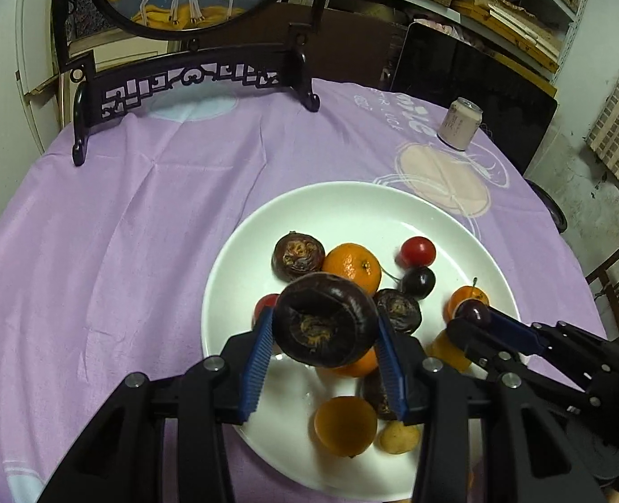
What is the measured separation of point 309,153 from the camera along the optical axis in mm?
326

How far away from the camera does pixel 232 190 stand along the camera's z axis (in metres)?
0.26

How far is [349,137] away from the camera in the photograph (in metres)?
0.37

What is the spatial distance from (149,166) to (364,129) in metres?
0.32

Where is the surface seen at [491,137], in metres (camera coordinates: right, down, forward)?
(0.901, -0.563, 1.063)

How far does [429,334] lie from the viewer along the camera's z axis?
0.20m

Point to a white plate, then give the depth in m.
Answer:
(322, 213), 0.240 m

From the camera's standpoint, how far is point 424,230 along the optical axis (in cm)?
25.3

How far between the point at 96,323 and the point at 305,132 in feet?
1.12

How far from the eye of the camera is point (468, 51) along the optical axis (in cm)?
75.5

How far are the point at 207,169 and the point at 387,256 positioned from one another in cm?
21.1

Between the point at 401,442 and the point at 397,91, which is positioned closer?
the point at 401,442

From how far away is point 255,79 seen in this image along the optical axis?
0.39 m

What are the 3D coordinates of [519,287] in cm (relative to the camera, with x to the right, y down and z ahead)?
(24.8, 4.6, 25.3)

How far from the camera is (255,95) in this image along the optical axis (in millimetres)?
412

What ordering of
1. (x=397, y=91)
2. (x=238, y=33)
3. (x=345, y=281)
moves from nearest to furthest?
(x=345, y=281)
(x=238, y=33)
(x=397, y=91)

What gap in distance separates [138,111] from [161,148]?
4.73 inches

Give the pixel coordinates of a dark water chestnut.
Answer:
(325, 320)

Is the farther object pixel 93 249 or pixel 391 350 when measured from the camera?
pixel 93 249
